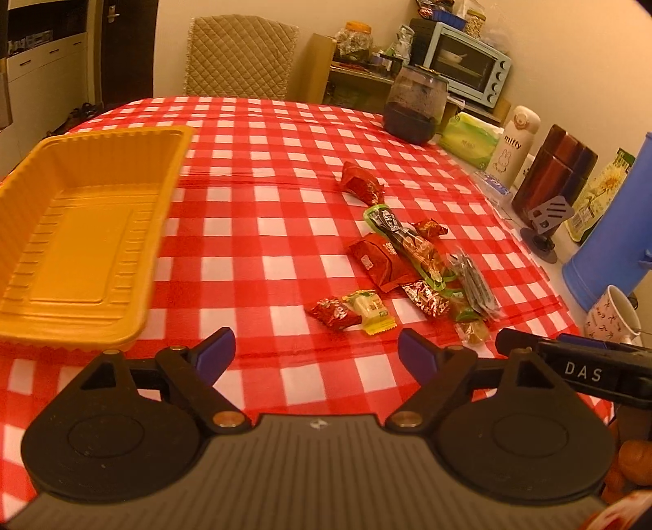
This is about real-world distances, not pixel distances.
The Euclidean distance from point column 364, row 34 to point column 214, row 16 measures 0.62 metres.
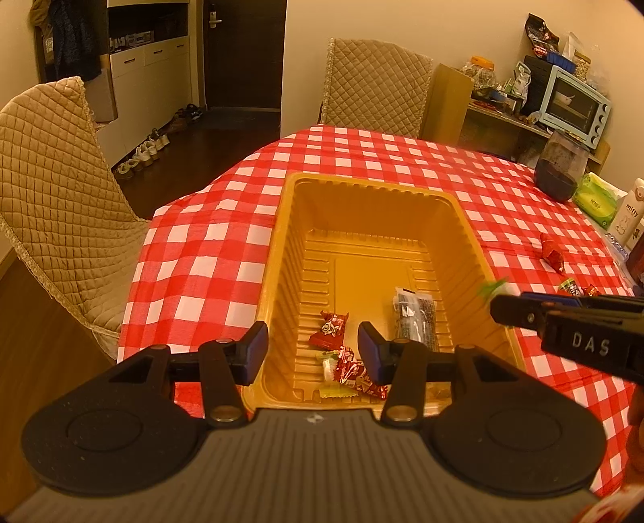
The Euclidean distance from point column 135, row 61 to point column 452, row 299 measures 2.45 metres.
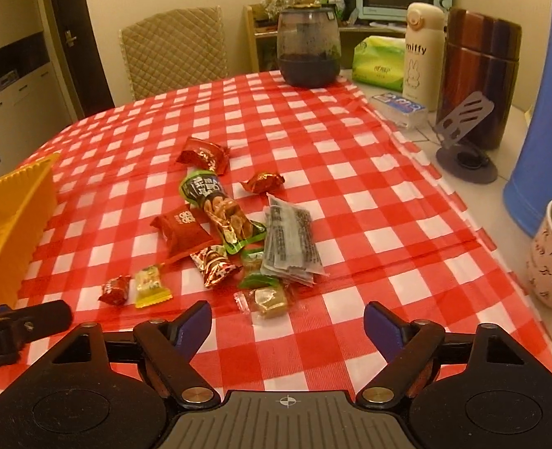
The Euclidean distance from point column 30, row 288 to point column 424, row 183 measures 0.46 metres.
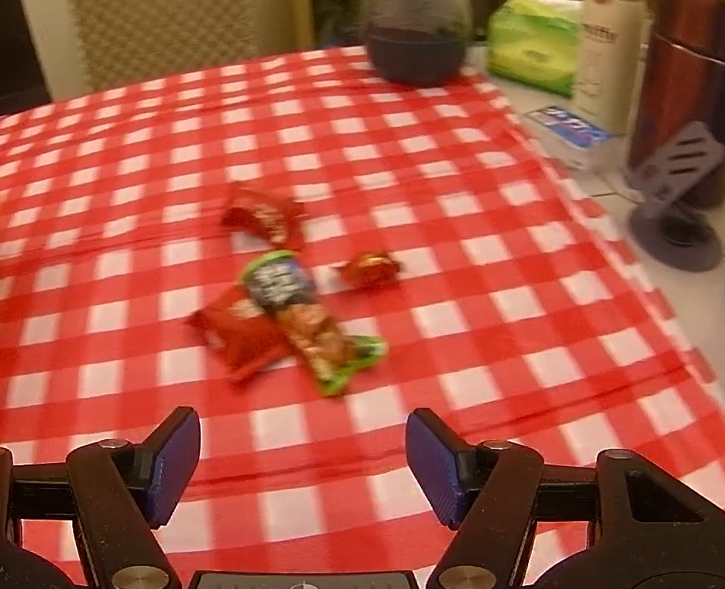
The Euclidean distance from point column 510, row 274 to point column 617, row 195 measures 0.16 metres.
